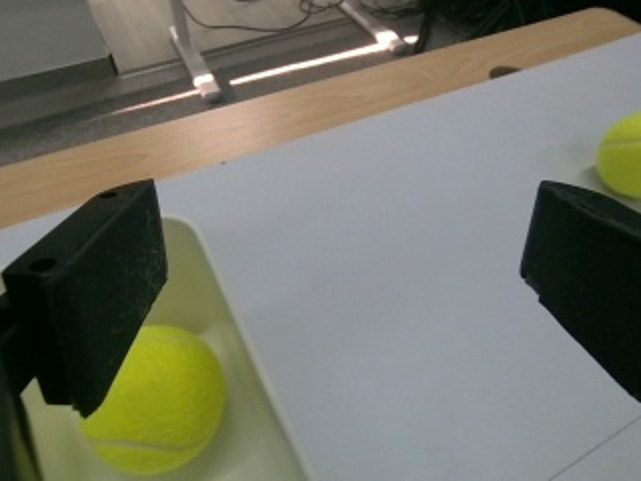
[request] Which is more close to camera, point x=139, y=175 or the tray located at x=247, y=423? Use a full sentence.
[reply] When point x=139, y=175 and the tray located at x=247, y=423 are compared by distance to the camera, the closer is the tray located at x=247, y=423.
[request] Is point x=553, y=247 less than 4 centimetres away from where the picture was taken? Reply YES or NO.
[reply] NO
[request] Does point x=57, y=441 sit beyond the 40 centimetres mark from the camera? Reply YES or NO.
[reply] NO
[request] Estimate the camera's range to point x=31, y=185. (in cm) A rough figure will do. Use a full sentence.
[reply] Seen from the camera, point x=31, y=185 lies at a depth of 37 centimetres.
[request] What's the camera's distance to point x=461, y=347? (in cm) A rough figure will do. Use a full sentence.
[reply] Point x=461, y=347 is at a depth of 26 centimetres.
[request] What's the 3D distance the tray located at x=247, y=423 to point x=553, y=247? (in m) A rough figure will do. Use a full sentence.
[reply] The distance separating the tray located at x=247, y=423 and point x=553, y=247 is roughly 0.19 metres.
